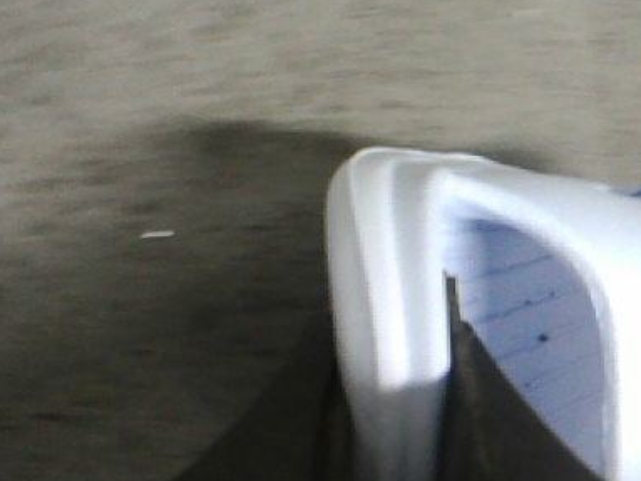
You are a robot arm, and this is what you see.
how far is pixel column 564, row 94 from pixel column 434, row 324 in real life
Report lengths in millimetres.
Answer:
152mm.
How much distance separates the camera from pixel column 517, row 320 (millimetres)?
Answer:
170mm.
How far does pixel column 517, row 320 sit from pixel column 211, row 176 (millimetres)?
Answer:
70mm.
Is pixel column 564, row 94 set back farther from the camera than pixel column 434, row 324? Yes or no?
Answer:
Yes.
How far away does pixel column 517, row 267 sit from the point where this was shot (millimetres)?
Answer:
166mm.
